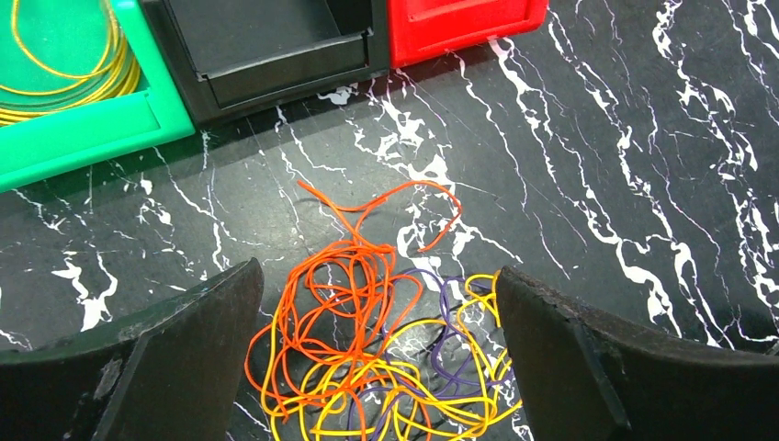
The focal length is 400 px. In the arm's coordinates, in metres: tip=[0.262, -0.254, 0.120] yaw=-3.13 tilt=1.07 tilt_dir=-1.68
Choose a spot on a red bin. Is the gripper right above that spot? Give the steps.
Red bin: pixel (436, 27)
Spot straight below the gripper: (341, 281)
Gap right in the image ≈ 0.049 m
Gap up in the image ≈ 0.153 m
Image right, in the arm's axes = (cos(yaw), sin(yaw)) = (cos(-3.13), sin(-3.13)) = (-1.000, -0.012)
Image up, in the arm's axes = (-sin(yaw), cos(yaw)) = (0.012, -1.000)
Move = gap right · image right + gap up · image up = 0.049 · (-1.000, -0.012) + 0.153 · (0.012, -1.000) = (-0.047, -0.154) m
Target = tip + move = (0.262, -0.254) + (-0.047, -0.154) = (0.215, -0.408) m
Distance to move = √((-0.047)² + (-0.154)²) = 0.161 m
Lined up (within 0.02 m)? 0.161 ≥ 0.02, so no
